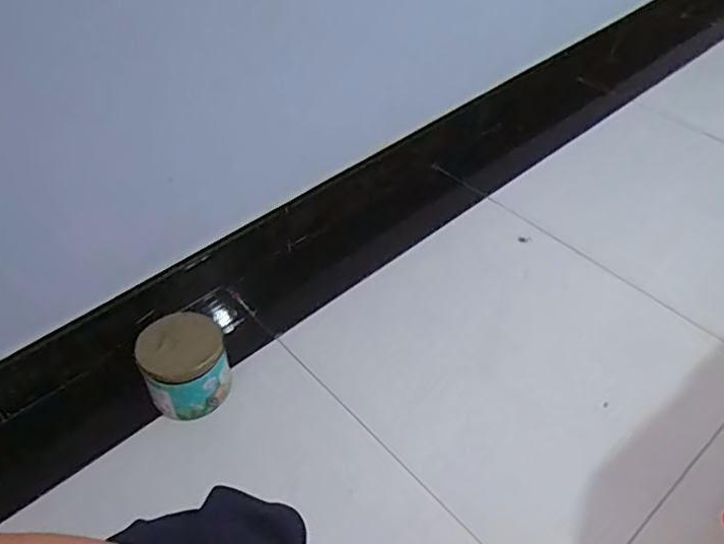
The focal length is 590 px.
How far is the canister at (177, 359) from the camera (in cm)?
94.9
